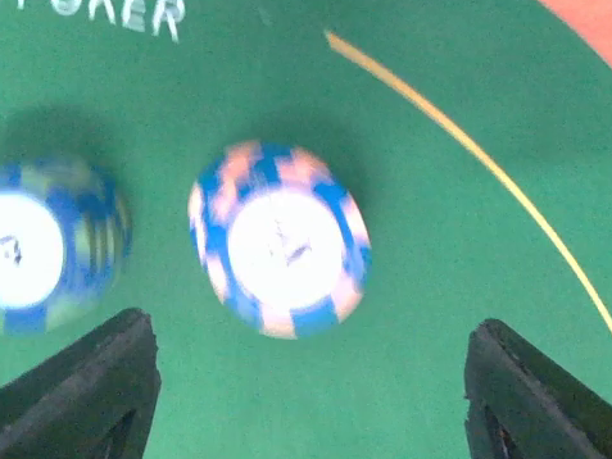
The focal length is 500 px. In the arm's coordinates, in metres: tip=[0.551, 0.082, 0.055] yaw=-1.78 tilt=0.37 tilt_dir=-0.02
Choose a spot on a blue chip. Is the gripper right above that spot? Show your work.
Blue chip: at (277, 228)
Going straight down, the gripper lands at: (324, 298)
Offset right in the picture ~ -0.012 m
Offset up in the picture ~ 0.016 m
Picture right, in the arm's axes = (cos(yaw), sin(yaw)) = (cos(-1.78), sin(-1.78)) = (-0.208, -0.978)
Picture up, in the arm's axes = (-sin(yaw), cos(yaw)) = (0.978, -0.208)
Move = offset right * picture right + offset up * picture up = -0.012 * (-0.208, -0.978) + 0.016 * (0.978, -0.208) = (0.018, 0.008) m
Target = tip + move = (0.551, 0.082) + (0.018, 0.008) = (0.569, 0.090) m
Length of the move = sqrt(0.018**2 + 0.008**2) = 0.01970 m
Lined up (within 0.02 m)? 0.01970 < 0.02, so yes
